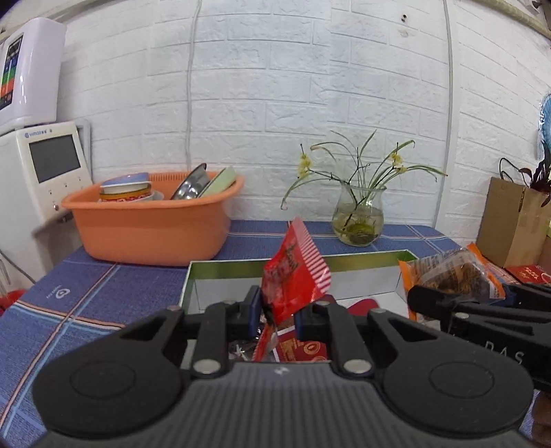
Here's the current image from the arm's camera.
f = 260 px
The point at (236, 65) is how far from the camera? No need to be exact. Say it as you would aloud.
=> Nineteen inches.
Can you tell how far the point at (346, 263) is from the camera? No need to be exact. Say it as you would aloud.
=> Twelve inches.
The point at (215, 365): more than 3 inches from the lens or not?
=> No.
